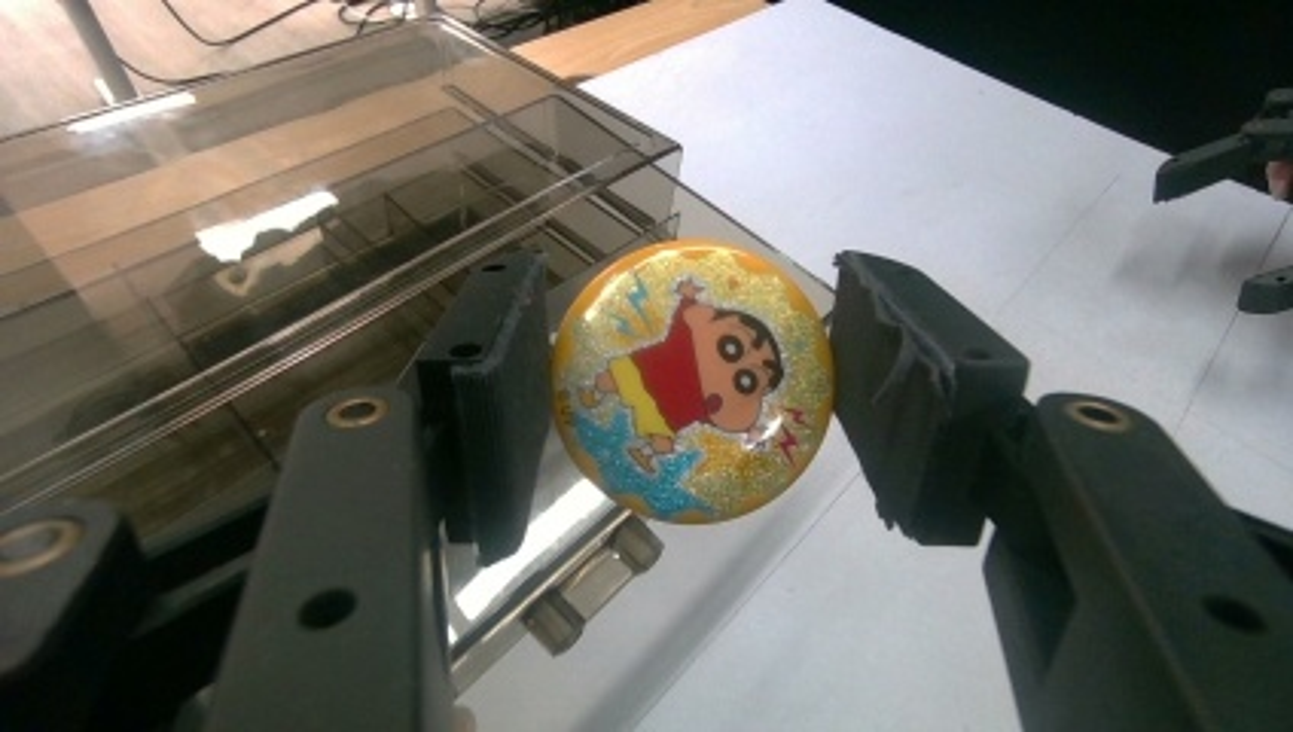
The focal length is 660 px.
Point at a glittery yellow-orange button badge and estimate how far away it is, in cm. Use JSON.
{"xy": [693, 373], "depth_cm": 9.2}
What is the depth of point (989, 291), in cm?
35.3
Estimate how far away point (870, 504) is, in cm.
26.1
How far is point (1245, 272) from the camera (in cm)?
38.8
